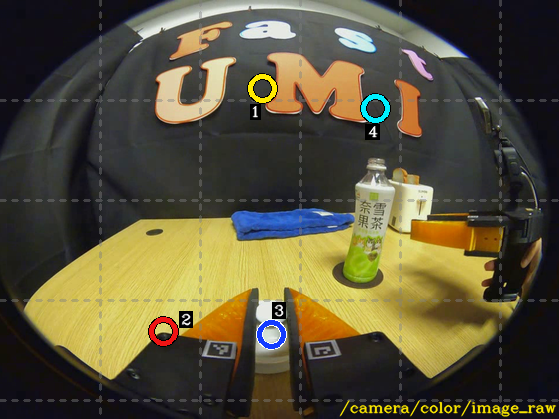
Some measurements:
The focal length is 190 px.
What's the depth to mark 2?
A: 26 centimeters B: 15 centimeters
B
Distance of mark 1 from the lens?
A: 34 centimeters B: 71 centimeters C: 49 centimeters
C
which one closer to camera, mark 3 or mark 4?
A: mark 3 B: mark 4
A
